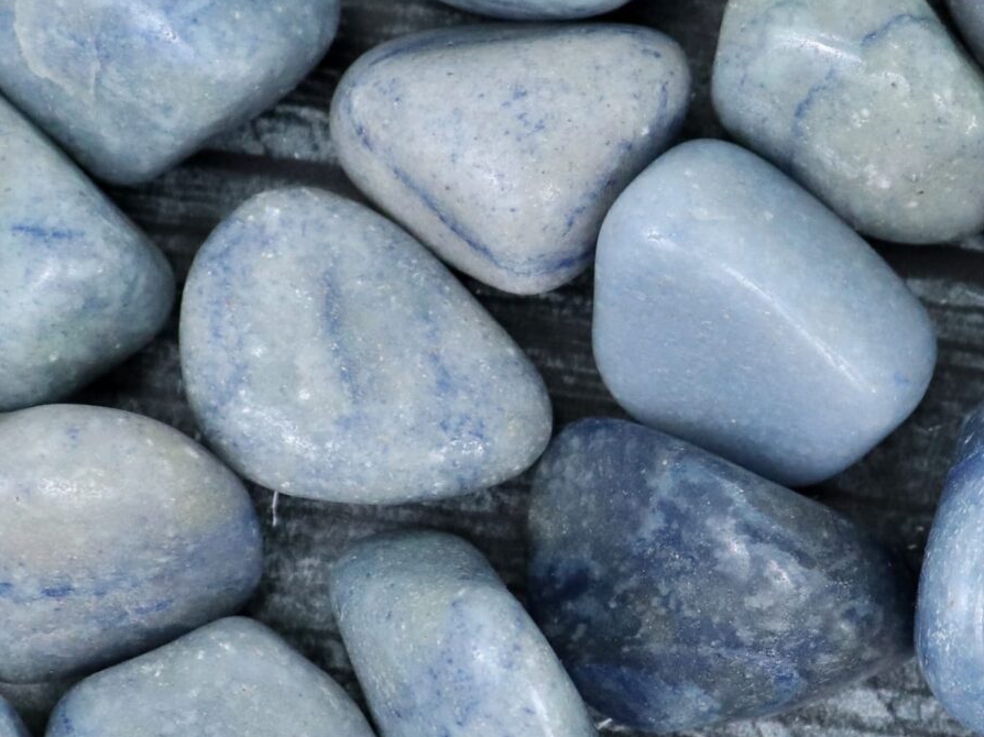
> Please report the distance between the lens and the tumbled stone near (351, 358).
The depth is 150 mm.
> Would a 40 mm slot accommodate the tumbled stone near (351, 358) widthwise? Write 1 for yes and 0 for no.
1
